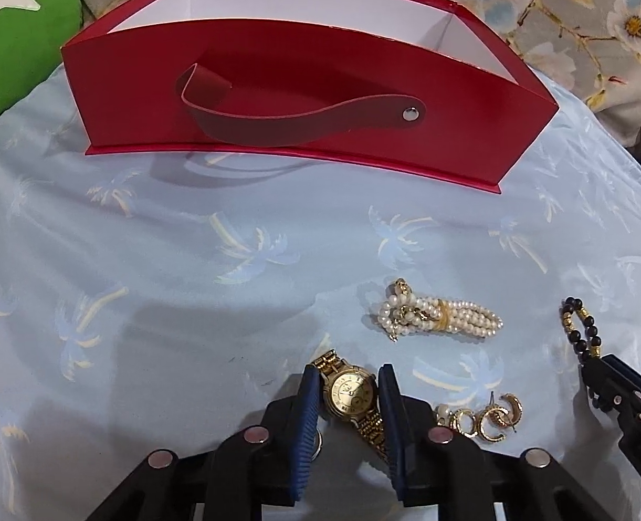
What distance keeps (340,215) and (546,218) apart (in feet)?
0.608

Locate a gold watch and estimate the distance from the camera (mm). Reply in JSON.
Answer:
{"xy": [350, 394], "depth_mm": 117}

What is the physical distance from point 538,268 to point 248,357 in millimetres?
195

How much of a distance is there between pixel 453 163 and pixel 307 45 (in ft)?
0.429

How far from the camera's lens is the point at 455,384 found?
13.3 centimetres

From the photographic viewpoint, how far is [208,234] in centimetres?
16.1

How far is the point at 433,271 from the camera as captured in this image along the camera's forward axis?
169mm

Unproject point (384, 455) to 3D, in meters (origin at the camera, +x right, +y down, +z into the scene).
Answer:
(0.024, 0.076, 0.108)

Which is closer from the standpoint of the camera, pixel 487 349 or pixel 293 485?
pixel 293 485

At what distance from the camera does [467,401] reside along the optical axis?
12.8 centimetres

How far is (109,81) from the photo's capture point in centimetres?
14.7

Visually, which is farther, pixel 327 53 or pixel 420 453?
pixel 327 53

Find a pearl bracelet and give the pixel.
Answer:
[437, 316]

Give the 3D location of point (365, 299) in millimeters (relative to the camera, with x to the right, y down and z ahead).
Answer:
(21, 19, 153)

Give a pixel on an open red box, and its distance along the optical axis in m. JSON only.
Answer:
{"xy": [294, 101], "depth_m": 0.175}

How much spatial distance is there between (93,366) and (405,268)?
0.162 metres

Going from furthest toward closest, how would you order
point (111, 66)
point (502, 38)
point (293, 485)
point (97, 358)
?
1. point (502, 38)
2. point (111, 66)
3. point (97, 358)
4. point (293, 485)

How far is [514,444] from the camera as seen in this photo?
0.117 m

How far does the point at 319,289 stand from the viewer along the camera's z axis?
15.2cm

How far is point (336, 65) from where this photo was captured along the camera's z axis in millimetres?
154
